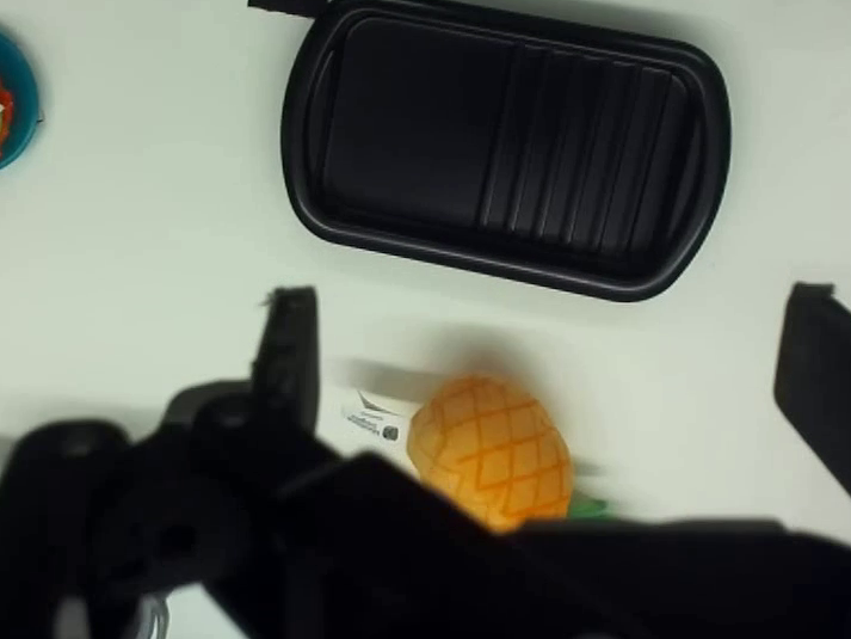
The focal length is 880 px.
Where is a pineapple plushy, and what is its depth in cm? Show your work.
Location: (486, 446)
Edges: (427, 404), (568, 501)
Apparent size = √((568 − 427)² + (501 − 404)²) = 171 px
Actual size ≈ 10.0 cm
Depth = focal length × actual size / apparent size = 880 × 10.0 / 171 = 51.5 cm
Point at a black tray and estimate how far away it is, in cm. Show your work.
Location: (507, 137)
Edges: (285, 107), (723, 184)
Apparent size = √((723 − 285)² + (184 − 107)²) = 445 px
Actual size ≈ 25.9 cm
Depth = focal length × actual size / apparent size = 880 × 25.9 / 445 = 51.2 cm
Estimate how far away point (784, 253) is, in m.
0.527
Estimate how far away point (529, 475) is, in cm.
49.8
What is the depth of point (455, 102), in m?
0.533
